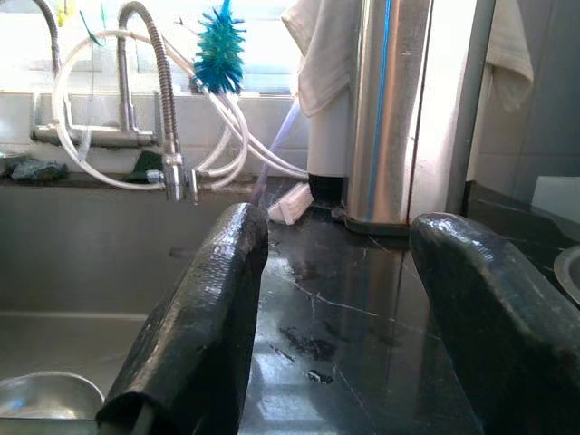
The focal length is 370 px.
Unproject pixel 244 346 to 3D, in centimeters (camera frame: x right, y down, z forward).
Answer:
(-0.8, 2.5, 6.7)

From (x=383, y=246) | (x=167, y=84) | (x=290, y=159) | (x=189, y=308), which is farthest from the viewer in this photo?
(x=290, y=159)

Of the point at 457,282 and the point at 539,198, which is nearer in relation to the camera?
the point at 457,282

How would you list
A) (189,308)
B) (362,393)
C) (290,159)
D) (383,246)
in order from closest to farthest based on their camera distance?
(189,308) → (362,393) → (383,246) → (290,159)

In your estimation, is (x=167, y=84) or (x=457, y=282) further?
(x=167, y=84)

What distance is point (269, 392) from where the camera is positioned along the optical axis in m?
0.155

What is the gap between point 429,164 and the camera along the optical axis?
0.332 meters

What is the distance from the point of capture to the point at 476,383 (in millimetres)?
67

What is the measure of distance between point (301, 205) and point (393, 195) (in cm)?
9.4

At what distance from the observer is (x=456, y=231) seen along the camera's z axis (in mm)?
81

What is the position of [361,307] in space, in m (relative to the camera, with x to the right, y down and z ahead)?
(0.045, 0.059, 0.221)

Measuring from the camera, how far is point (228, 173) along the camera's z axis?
440mm

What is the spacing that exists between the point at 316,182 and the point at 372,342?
305 mm

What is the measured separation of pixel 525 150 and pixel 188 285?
668 millimetres

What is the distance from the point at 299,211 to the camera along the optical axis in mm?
375

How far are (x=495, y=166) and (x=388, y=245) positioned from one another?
1.233 ft

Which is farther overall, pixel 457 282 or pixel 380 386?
pixel 380 386

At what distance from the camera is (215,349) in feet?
0.180

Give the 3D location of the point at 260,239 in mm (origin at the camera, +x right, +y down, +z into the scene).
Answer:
(-6, 7, 89)

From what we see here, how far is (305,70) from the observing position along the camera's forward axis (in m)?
0.410

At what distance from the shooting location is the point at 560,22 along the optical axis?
1.738 ft

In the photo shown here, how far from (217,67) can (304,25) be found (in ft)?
0.373

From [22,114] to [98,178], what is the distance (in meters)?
0.185
